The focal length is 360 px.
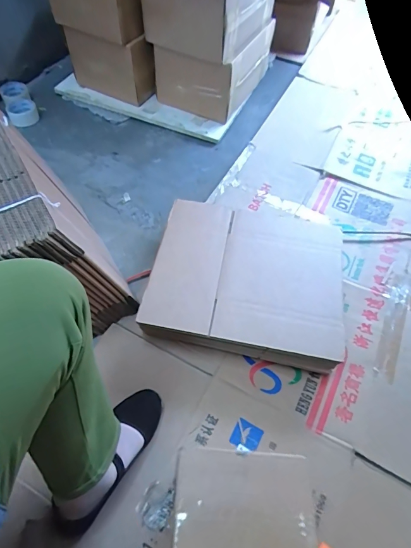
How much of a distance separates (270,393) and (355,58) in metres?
1.46

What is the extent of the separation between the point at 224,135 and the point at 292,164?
0.24m

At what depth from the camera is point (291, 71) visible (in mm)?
1363

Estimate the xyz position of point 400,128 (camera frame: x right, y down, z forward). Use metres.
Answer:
(0.649, -0.482, 1.198)

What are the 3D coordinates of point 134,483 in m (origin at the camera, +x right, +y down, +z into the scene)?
(-0.121, 0.357, 0.616)

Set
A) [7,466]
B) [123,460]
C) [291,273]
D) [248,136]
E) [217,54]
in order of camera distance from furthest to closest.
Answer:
[248,136]
[217,54]
[291,273]
[123,460]
[7,466]

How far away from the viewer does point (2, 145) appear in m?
0.61

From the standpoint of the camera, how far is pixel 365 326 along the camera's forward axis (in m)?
0.79

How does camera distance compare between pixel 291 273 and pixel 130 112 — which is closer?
pixel 291 273

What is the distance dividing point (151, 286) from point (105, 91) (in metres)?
0.85

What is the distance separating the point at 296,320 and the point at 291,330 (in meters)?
0.02

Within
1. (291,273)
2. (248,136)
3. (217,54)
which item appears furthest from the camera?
(248,136)

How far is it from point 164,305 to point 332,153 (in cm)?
77.4

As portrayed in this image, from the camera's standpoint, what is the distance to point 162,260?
0.76m

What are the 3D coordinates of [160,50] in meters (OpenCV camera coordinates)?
(-0.133, -0.663, 1.072)

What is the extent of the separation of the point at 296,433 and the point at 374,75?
56.30 inches

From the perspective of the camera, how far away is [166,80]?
1.14m

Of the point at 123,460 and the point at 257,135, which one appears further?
the point at 257,135

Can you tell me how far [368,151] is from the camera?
113.9 centimetres

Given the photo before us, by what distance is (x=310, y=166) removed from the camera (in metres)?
1.08

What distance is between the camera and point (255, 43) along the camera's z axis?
1135 millimetres

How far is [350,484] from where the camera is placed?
0.62 meters
